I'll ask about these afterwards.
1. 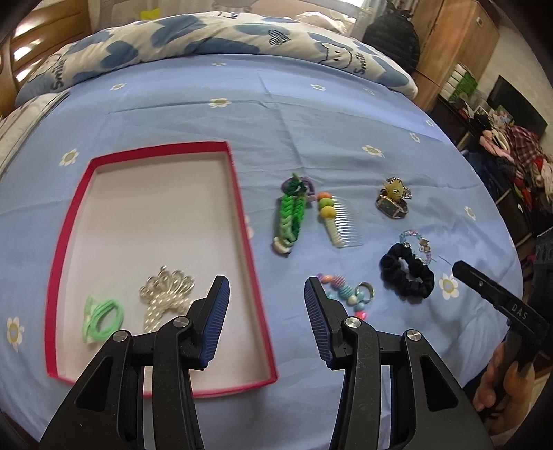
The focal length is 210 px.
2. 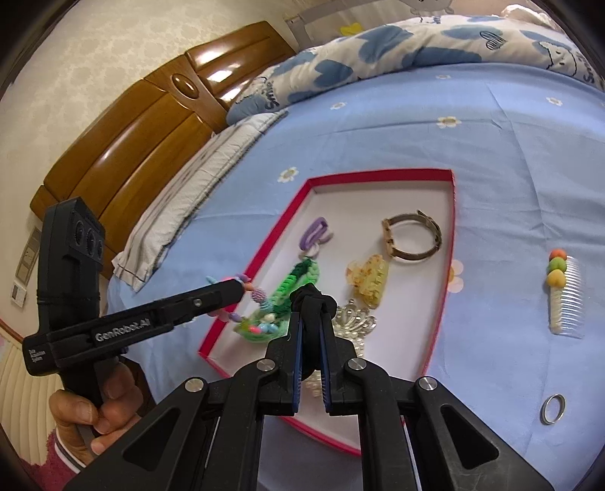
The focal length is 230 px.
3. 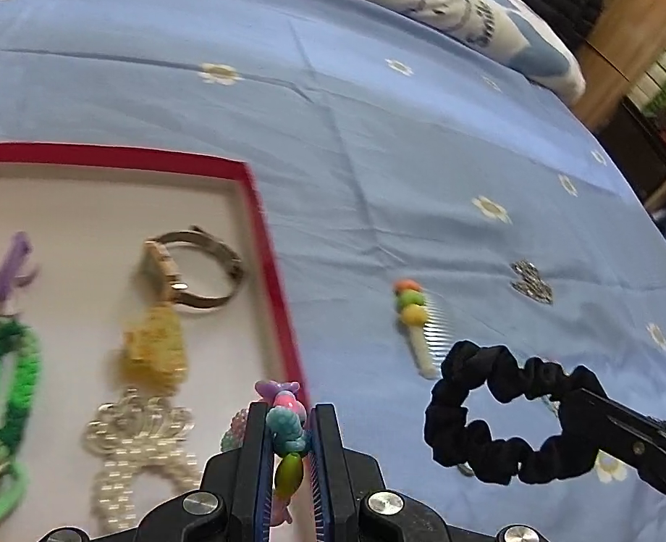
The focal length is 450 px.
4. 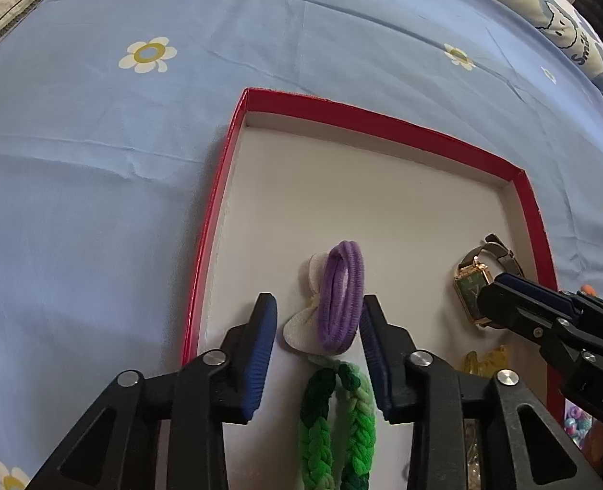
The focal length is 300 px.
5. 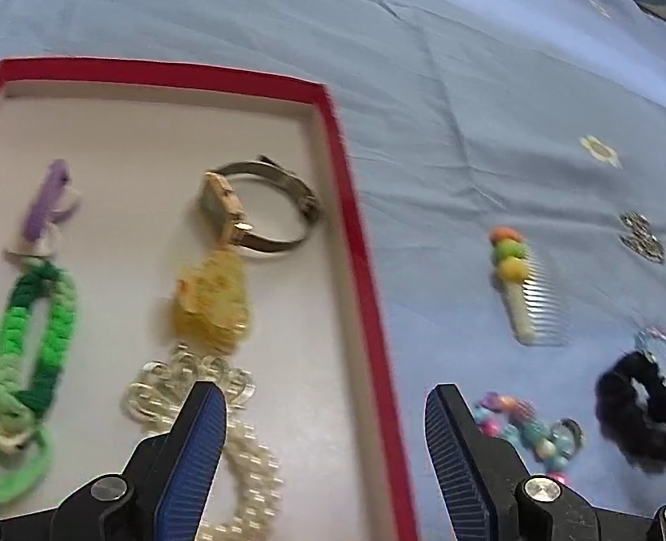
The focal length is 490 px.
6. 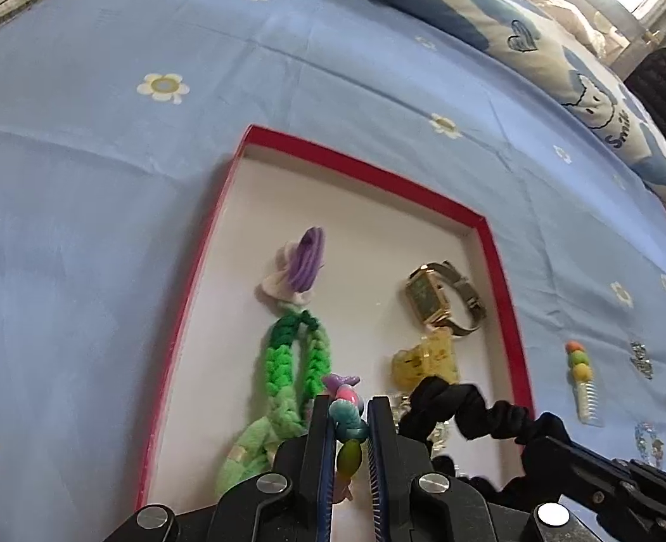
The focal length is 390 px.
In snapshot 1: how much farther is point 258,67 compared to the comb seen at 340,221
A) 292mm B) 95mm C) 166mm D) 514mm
A
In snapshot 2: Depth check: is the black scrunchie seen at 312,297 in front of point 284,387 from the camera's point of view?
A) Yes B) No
B
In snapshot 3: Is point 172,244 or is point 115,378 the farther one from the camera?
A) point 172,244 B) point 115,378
A
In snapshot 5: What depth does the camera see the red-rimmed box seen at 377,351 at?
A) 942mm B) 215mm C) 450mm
B
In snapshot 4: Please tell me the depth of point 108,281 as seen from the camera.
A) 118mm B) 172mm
A
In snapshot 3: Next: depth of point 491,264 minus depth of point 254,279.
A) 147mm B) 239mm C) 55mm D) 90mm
A
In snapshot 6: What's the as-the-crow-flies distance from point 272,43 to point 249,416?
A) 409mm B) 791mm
A
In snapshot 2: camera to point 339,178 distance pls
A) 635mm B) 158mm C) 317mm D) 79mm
C
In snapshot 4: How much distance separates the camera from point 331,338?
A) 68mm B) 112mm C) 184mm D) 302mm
B
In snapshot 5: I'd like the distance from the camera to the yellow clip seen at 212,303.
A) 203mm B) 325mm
A
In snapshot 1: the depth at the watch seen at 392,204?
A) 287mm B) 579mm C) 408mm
A
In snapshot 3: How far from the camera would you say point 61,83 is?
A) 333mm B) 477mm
A
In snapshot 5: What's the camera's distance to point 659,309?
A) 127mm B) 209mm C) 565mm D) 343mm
D
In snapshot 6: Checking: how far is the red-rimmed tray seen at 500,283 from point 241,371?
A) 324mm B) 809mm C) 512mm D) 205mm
D
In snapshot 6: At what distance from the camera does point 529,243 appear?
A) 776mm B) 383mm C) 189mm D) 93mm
B
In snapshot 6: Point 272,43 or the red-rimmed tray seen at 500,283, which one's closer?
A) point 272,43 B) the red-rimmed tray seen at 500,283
B
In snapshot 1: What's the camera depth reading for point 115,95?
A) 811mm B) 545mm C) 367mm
C
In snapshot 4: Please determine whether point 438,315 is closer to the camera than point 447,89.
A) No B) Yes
B
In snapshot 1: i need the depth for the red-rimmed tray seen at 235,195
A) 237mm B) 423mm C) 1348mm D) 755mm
A
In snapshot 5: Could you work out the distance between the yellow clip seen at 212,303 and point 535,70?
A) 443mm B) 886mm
A
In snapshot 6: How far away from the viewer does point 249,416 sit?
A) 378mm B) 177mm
B
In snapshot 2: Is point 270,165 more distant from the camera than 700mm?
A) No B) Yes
A
